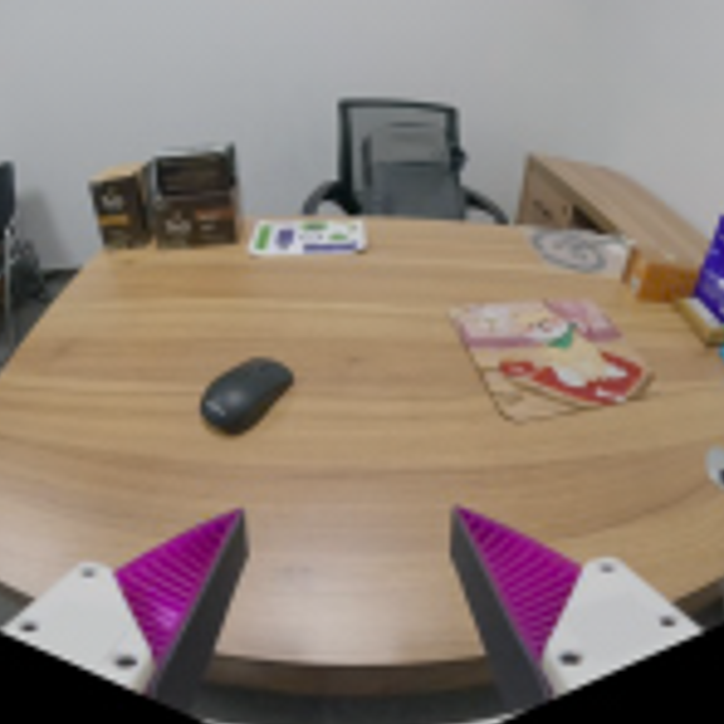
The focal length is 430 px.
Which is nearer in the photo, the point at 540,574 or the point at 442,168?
the point at 540,574

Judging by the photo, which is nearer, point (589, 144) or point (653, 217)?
point (653, 217)

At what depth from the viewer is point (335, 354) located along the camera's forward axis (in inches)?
19.59

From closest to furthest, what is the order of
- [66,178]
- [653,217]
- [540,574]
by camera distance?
1. [540,574]
2. [653,217]
3. [66,178]

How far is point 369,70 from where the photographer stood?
4.734 feet

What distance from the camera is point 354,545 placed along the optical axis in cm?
32.5

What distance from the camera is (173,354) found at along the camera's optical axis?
0.486 meters

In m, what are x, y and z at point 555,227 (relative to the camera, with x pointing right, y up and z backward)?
(0.632, 0.435, -1.248)

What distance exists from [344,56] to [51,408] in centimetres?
165.2

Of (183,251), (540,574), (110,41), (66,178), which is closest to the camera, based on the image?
(540,574)

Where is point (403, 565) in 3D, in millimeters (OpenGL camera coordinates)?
(34, -161, -313)

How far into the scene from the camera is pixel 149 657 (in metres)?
0.063

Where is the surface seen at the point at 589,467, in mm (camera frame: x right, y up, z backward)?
(233, -108, -386)

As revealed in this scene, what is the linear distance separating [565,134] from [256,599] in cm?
202.4

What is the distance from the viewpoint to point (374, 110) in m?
1.289

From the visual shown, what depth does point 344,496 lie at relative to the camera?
0.359m

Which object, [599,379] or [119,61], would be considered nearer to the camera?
[599,379]

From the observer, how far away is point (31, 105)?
1.315m

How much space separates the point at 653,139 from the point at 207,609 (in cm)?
183.8

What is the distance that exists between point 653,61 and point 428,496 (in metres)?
1.771

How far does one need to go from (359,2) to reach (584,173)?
1097mm

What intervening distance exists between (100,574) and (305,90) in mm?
1837

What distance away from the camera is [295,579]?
0.299 metres
